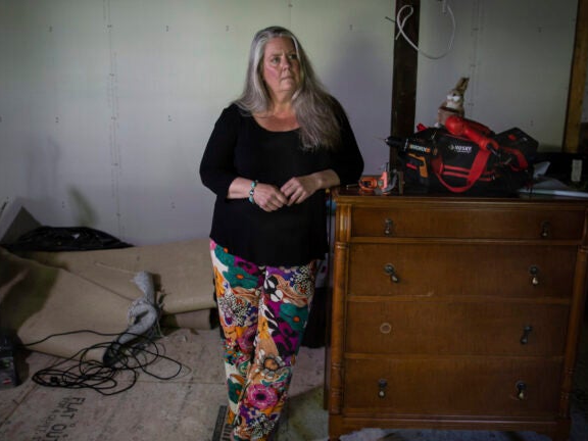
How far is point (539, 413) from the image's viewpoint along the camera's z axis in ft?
6.58

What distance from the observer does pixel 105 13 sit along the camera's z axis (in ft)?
10.7

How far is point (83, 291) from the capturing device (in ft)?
9.89

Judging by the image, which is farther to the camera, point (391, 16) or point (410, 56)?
point (391, 16)

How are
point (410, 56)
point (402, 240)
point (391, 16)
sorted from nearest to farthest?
point (402, 240) → point (410, 56) → point (391, 16)

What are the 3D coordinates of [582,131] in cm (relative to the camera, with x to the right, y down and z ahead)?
(289, -90, 591)

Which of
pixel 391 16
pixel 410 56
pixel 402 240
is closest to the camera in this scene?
pixel 402 240

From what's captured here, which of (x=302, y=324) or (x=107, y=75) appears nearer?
(x=302, y=324)

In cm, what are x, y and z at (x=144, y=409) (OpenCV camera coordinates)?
(-61, 78, 236)

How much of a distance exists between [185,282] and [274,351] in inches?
53.9

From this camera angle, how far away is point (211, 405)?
2.39 m

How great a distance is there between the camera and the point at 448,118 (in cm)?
187

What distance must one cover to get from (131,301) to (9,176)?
1.22 metres

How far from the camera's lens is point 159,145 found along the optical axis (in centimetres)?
344

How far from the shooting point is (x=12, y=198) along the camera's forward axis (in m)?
3.49

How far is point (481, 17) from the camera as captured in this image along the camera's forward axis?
10.8ft

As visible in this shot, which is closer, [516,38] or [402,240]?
[402,240]

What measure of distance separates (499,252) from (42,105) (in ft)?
9.02

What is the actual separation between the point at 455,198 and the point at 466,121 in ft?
0.86

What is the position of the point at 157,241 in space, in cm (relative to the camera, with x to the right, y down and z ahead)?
(-85, 13, 359)

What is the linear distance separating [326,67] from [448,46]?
70 cm

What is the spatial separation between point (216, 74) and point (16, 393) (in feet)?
6.46

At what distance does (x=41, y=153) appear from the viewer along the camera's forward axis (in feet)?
11.3
